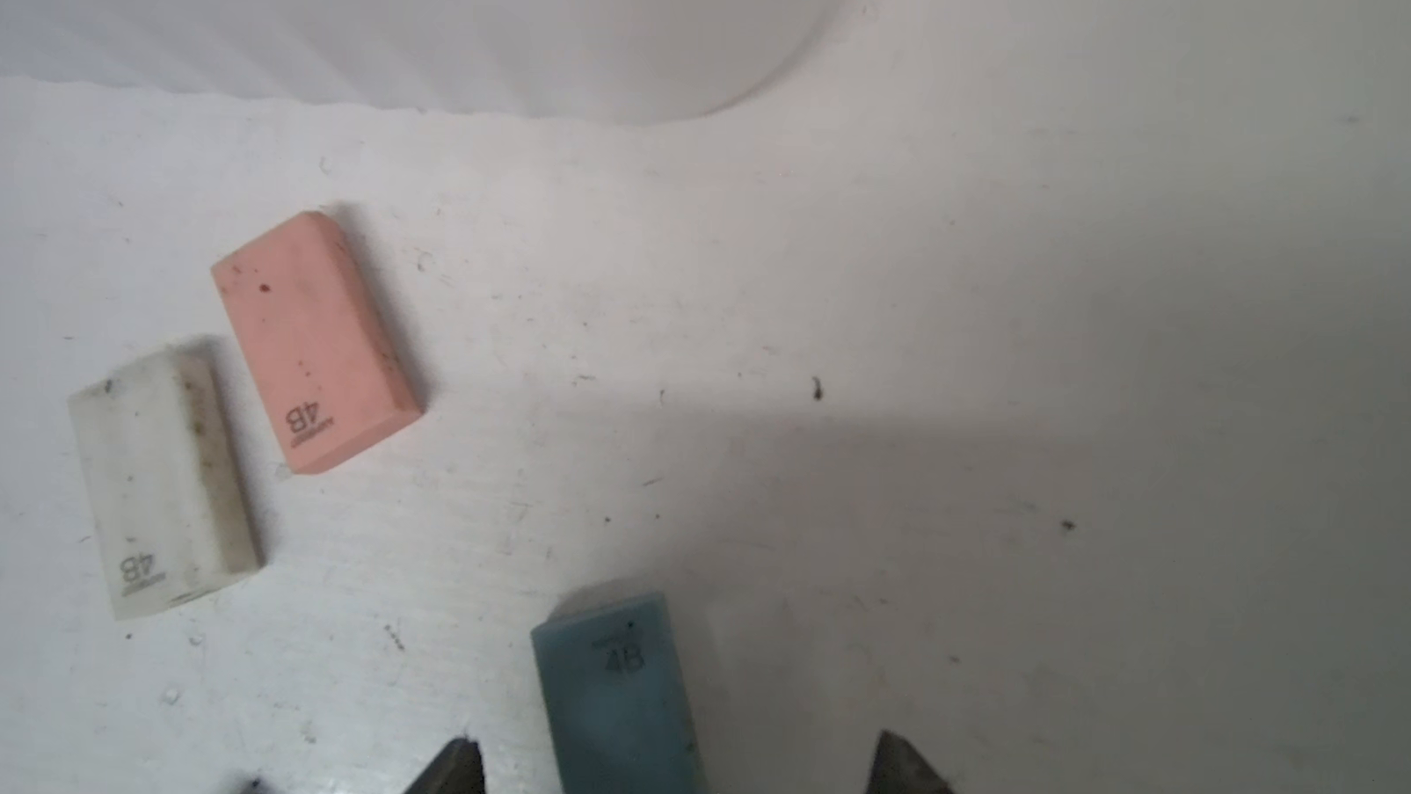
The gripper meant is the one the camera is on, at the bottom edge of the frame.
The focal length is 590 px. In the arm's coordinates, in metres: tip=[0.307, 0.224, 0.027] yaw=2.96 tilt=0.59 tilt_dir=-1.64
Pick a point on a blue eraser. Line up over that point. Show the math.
Blue eraser: at (620, 717)
Where the gripper would land: (681, 744)
Offset right in the picture ≈ -0.011 m
Offset up in the picture ≈ 0.004 m
Picture right, in the arm's axes = (cos(yaw), sin(yaw)) = (cos(2.96), sin(2.96)) = (-0.984, 0.181)
Picture up, in the arm's axes = (-sin(yaw), cos(yaw)) = (-0.181, -0.984)
Move = offset right × picture right + offset up × picture up = -0.011 × (-0.984, 0.181) + 0.004 × (-0.181, -0.984) = (0.010, -0.006) m
New position = tip + move = (0.307, 0.224) + (0.010, -0.006) = (0.317, 0.218) m
Length of the move = √(0.010² + (-0.006)²) = 0.012 m
Lined up before moving (within 0.02 m)? 0.012 < 0.02, so yes
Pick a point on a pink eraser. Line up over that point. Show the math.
Pink eraser: at (338, 398)
Where the gripper would land: (681, 744)
Offset right in the picture ≈ -0.067 m
Offset up in the picture ≈ 0.059 m
Picture right, in the arm's axes = (cos(yaw), sin(yaw)) = (cos(2.96), sin(2.96)) = (-0.984, 0.181)
Picture up, in the arm's axes = (-sin(yaw), cos(yaw)) = (-0.181, -0.984)
Move = offset right × picture right + offset up × picture up = -0.067 × (-0.984, 0.181) + 0.059 × (-0.181, -0.984) = (0.055, -0.070) m
New position = tip + move = (0.307, 0.224) + (0.055, -0.070) = (0.362, 0.154) m
Length of the move = √(0.055² + (-0.070)²) = 0.089 m
Lined up before moving (within 0.02 m)? 0.089 ≥ 0.02, so no
